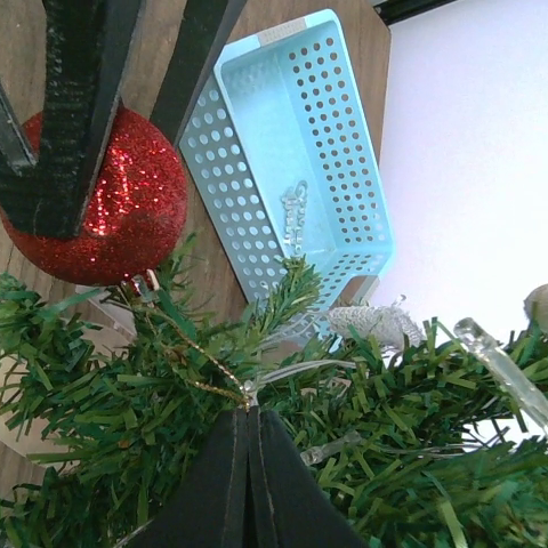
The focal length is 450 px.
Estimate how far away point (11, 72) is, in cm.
30.1
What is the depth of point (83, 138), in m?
0.086
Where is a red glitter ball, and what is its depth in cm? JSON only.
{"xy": [138, 206], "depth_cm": 10.6}
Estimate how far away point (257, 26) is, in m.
0.493
